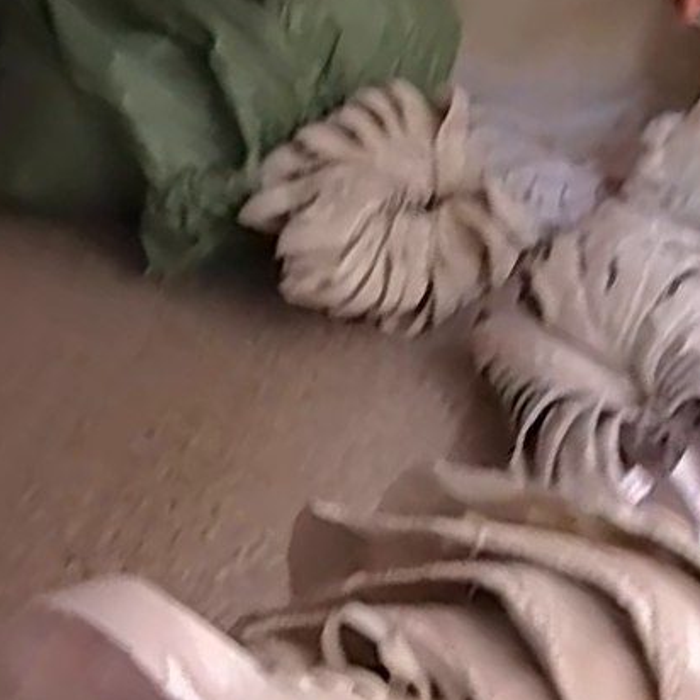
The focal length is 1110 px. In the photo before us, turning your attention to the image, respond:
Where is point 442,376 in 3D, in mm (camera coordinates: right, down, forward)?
(122, 33, 1473)

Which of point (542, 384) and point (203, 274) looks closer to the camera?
point (542, 384)

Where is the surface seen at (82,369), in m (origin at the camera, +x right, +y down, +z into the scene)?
(-0.330, 0.022, 1.397)

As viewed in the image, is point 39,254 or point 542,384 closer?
point 542,384

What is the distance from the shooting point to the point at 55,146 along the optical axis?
1.555 meters

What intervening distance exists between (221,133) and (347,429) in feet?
1.389

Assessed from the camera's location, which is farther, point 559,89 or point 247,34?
point 559,89

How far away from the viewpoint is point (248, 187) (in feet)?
4.847

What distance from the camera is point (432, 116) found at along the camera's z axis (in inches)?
60.01

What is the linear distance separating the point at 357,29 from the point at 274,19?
0.474 feet

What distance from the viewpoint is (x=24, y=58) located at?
1501 mm

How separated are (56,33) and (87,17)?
1.74 inches

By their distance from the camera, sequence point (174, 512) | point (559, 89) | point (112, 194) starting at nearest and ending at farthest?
point (174, 512) → point (112, 194) → point (559, 89)

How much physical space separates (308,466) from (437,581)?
34.02 inches

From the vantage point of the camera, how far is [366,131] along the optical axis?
1477 mm

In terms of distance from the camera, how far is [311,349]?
1.482 meters

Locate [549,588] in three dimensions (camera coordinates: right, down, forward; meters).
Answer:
(0.077, 0.090, 0.438)

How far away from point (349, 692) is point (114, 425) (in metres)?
0.959

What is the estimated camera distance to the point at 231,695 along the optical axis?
0.362 metres

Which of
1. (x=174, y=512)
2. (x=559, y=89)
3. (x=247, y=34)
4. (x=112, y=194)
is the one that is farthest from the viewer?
(x=559, y=89)

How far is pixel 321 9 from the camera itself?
4.736ft

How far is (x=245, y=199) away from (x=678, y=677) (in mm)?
1139

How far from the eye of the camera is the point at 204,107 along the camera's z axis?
4.751 ft
